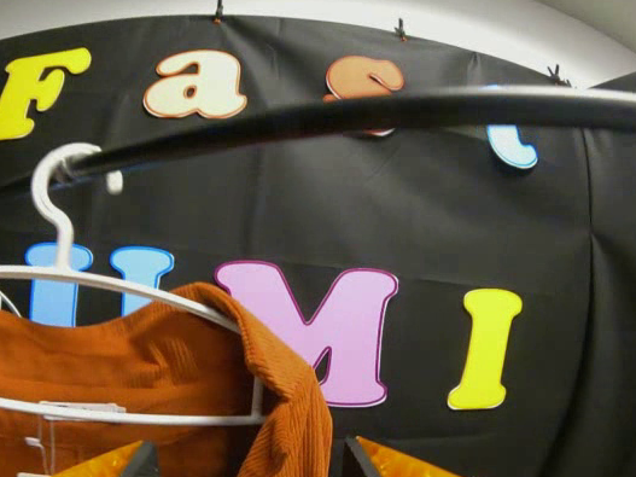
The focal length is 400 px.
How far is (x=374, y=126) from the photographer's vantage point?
0.141 meters

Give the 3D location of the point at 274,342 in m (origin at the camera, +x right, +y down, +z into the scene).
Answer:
(-0.024, 0.067, 0.213)

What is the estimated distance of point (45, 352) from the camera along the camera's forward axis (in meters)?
0.198

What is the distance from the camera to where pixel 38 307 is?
62.1 centimetres

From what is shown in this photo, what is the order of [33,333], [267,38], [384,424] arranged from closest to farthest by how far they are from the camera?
1. [33,333]
2. [384,424]
3. [267,38]

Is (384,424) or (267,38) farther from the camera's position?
(267,38)

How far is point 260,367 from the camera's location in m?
0.193

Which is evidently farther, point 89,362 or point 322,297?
point 322,297

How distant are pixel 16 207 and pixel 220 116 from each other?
1.679ft

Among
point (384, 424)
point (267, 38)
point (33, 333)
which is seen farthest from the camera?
point (267, 38)

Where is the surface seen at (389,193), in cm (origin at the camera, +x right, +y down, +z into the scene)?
(15.2, -10.7, 80.7)

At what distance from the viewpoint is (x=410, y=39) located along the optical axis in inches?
37.18

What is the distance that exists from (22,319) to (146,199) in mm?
567

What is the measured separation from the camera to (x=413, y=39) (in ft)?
3.104

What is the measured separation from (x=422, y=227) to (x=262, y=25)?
28.38 inches

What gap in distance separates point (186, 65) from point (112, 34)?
27.5 cm

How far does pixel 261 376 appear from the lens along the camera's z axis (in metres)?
0.195

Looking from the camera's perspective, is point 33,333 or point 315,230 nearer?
point 33,333

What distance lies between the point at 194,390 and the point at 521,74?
1243 millimetres

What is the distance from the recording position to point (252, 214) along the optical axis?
29.75 inches

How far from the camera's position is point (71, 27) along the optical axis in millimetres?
791

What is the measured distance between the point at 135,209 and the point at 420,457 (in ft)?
2.785

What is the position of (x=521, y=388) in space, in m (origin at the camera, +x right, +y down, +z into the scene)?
(0.495, 0.372, 0.752)
